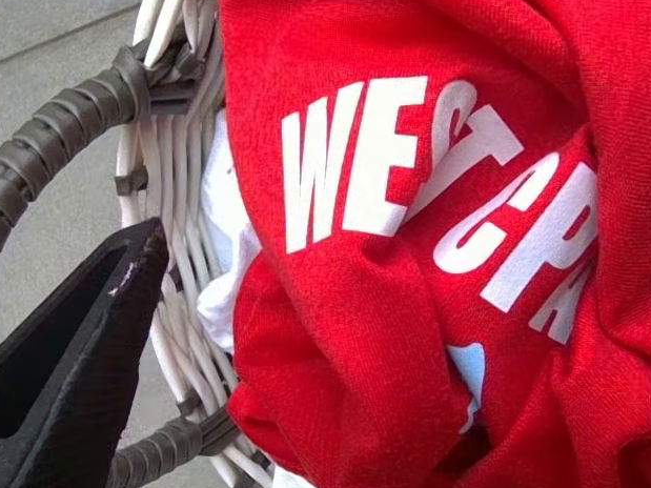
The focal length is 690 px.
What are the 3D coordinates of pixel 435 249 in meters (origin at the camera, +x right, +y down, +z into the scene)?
(0.017, 0.001, 0.108)

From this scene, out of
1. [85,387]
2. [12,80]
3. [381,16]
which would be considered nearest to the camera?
[85,387]

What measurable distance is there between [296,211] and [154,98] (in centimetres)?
8.7

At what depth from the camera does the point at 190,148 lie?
0.204 metres

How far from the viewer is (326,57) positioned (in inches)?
4.49

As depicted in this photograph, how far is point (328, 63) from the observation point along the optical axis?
0.371 ft

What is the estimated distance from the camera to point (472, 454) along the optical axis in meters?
0.118

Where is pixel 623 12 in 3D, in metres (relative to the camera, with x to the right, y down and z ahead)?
(0.042, -0.033, 0.095)

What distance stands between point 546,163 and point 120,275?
0.220 feet

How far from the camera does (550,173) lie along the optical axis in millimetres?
102

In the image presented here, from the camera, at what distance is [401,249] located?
0.107 metres

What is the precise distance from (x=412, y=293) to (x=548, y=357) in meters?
0.025

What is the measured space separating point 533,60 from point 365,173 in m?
0.029

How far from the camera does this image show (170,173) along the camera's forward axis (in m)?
0.200

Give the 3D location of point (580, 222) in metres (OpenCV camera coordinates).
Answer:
(0.038, -0.003, 0.101)

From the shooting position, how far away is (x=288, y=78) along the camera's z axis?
0.120 metres

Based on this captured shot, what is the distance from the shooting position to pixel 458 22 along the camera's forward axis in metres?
0.103

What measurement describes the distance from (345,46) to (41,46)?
1.501 ft

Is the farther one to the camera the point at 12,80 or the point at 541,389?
the point at 12,80

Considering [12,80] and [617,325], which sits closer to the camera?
[617,325]

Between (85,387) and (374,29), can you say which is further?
(374,29)

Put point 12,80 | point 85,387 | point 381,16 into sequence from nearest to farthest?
point 85,387, point 381,16, point 12,80

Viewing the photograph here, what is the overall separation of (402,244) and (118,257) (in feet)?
0.148
